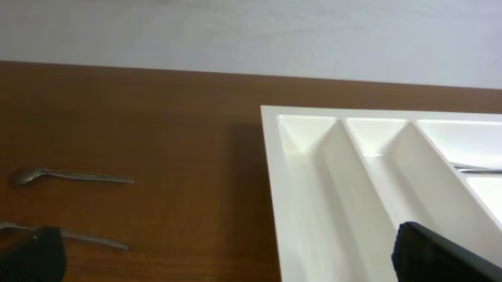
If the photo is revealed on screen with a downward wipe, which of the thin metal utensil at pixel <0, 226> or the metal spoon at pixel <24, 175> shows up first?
the metal spoon

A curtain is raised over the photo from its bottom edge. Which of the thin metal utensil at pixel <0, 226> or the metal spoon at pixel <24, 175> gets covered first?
the thin metal utensil

